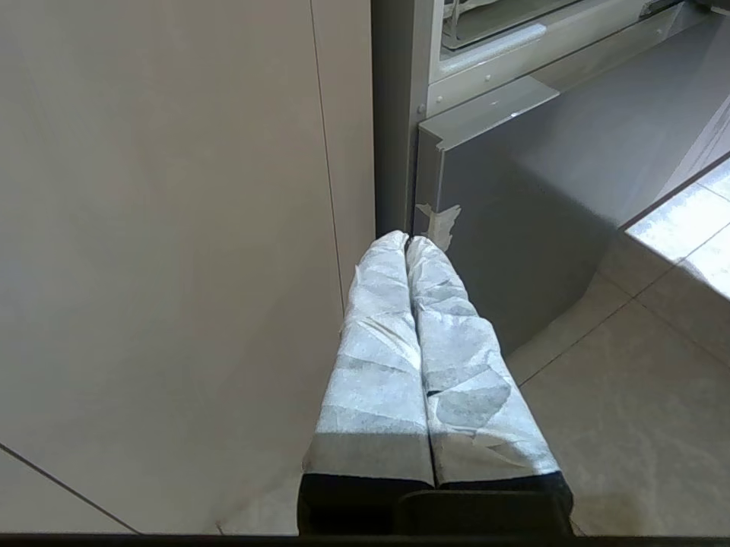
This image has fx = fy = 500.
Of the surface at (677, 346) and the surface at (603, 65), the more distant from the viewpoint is the surface at (677, 346).
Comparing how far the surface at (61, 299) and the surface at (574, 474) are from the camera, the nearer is the surface at (61, 299).
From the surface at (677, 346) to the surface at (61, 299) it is 1.396 metres.
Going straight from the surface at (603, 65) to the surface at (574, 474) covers 0.875 metres.
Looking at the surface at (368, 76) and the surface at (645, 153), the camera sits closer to the surface at (368, 76).
